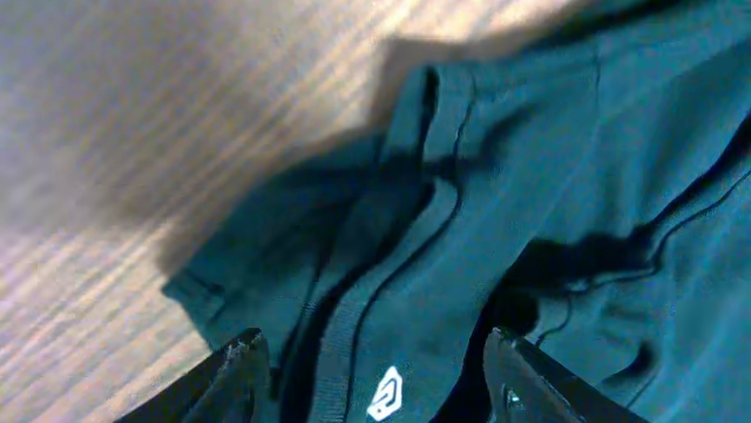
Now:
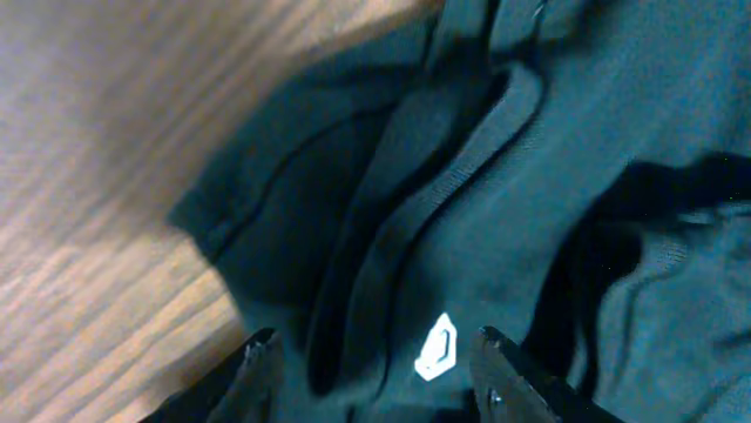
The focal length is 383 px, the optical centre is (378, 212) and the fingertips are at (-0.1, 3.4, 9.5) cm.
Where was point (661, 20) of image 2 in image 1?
[539, 150]
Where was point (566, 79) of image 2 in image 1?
[474, 188]
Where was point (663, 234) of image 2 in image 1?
[552, 299]
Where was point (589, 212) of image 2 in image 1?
[504, 278]
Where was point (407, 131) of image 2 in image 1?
[362, 223]
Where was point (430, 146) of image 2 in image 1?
[377, 237]
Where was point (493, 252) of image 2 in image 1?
[429, 313]
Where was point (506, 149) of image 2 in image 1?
[433, 239]
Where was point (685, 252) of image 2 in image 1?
[567, 310]
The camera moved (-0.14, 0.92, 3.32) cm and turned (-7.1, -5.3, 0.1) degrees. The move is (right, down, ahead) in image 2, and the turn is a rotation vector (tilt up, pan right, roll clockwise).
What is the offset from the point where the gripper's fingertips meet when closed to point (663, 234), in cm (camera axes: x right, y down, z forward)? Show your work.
Match in image 1: (552, 299)
Lens distortion: small
With the camera's turn undone = (552, 299) rotated by (7.1, 5.3, -0.1) degrees = (593, 253)
Parallax in x = 593 − 663 = -70 px
Pixels from centre = 593 − 378 = 215 px
Depth = (focal length × move right − pixels from centre × move ahead) ÷ parallax = (383 × (-0.14) − 215 × 3.32) ÷ (-70) = (-53.62 − 713.8) ÷ (-70) = -767.42 ÷ (-70) = 11.0 cm
Right of the camera = (x − centre x) × depth ÷ focal length = (663 − 378) × 11.0 ÷ 383 = 8.2 cm
Down from the camera = (y − centre y) × depth ÷ focal length = (234 − 212) × 11.0 ÷ 383 = 0.6 cm
From the fingertips = (right, down, depth) − fingertips = (8.2, 0.6, 11.0) − (-0.1, 3.4, 9.5) = (8.3, -2.8, 1.5) cm
Between the fingers? no
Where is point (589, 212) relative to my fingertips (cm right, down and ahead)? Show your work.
Match in image 1: (504, 278)
Lens distortion: small
With the camera's turn undone = (504, 278) rotated by (7.1, 5.3, -0.1) degrees = (543, 231)
Parallax in x = 543 − 589 = -46 px
Pixels from centre = 543 − 378 = 165 px
Depth = (focal length × move right − pixels from centre × move ahead) ÷ parallax = (383 × (-0.14) − 165 × 3.32) ÷ (-46) = (-53.62 − 547.8) ÷ (-46) = -601.42 ÷ (-46) = 13.1 cm
Right of the camera = (x − centre x) × depth ÷ focal length = (589 − 378) × 13.1 ÷ 383 = 7.2 cm
Down from the camera = (y − centre y) × depth ÷ focal length = (212 − 212) × 13.1 ÷ 383 = 0.0 cm
From the fingertips = (right, down, depth) − fingertips = (7.2, 0.0, 13.1) − (-0.1, 3.4, 9.5) = (7.3, -3.4, 3.6) cm
Between the fingers? no
